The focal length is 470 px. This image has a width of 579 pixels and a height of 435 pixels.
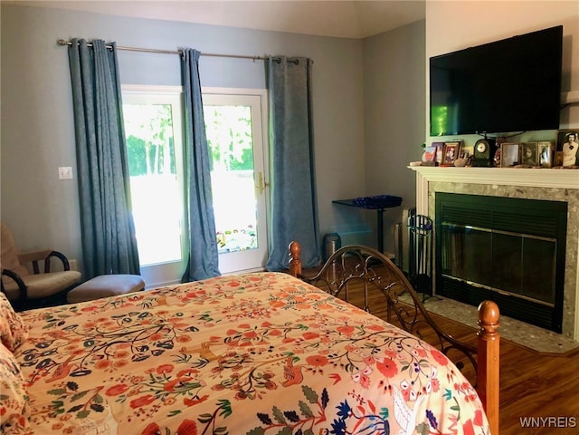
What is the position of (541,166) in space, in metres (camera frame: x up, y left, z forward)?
(0.36, -1.77, 3.33)

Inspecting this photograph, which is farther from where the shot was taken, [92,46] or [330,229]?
[330,229]

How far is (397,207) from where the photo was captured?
547 cm

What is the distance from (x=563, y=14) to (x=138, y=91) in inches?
139

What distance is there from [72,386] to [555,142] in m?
3.26

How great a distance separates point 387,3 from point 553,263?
307 cm

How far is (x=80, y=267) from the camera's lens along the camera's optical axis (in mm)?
4348

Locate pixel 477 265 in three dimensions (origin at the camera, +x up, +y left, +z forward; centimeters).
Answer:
(-40, -157, 397)

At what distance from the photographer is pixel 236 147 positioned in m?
5.12

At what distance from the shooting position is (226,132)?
5.05 meters

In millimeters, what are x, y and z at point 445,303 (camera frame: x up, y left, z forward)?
(-742, -1354, 4113)

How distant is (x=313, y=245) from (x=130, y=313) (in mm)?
3529

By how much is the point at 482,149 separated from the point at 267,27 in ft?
8.75

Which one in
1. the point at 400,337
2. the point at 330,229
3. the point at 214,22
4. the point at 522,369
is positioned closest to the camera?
the point at 400,337

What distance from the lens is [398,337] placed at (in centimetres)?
169

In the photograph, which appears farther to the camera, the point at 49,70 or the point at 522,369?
the point at 49,70

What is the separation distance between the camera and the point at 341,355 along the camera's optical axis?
155 cm

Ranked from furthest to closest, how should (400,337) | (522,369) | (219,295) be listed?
1. (522,369)
2. (219,295)
3. (400,337)

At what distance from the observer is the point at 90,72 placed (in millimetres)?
4148

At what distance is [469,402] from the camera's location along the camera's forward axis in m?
1.58

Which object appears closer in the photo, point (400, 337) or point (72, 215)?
point (400, 337)

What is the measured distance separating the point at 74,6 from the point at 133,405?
389 cm

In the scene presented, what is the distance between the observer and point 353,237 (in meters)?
5.92
